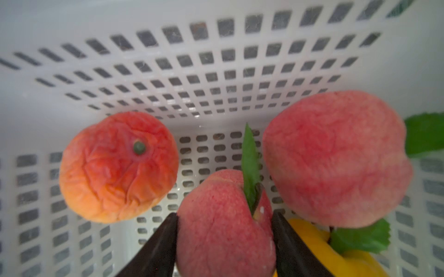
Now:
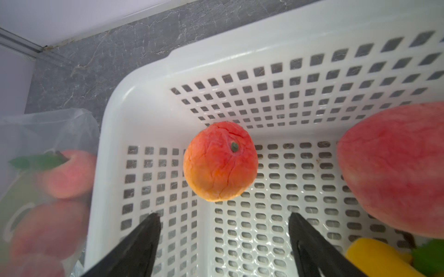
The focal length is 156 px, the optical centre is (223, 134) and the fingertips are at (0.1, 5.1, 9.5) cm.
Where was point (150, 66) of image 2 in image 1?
out of view
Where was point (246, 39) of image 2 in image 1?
out of view
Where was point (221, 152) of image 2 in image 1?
[113, 159]
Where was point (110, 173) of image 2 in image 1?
out of view
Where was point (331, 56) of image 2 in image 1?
[244, 24]
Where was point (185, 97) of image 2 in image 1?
[39, 75]
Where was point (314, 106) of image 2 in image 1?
[238, 92]
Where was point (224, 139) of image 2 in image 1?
[122, 138]
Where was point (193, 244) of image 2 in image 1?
[105, 269]
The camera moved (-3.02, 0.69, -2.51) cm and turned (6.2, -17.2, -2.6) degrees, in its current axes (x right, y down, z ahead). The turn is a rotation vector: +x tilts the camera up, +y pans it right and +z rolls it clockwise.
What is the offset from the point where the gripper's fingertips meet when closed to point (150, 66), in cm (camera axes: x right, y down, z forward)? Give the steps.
Match in image 1: out of view, so can't triangulate
Depth by eye: about 10.7 cm
Right of the camera: about -5.0 cm
Down from the camera: about -4.4 cm
From the fingertips = (right, down, depth) - fingertips = (-5.0, -4.4, 10.7) - (0.1, 5.1, 9.5) = (-5.1, -9.5, 1.2) cm
Between the fingers? no
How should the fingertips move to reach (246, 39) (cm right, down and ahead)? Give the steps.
Match in image 1: out of view, so can't triangulate
Depth by eye: about 8.3 cm
Right of the camera: about 1.3 cm
Down from the camera: about -4.8 cm
From the fingertips = (right, down, depth) - fingertips = (1.3, -4.8, 8.3) - (0.1, 5.1, 9.5) = (1.2, -9.9, -1.2) cm
Between the fingers? no
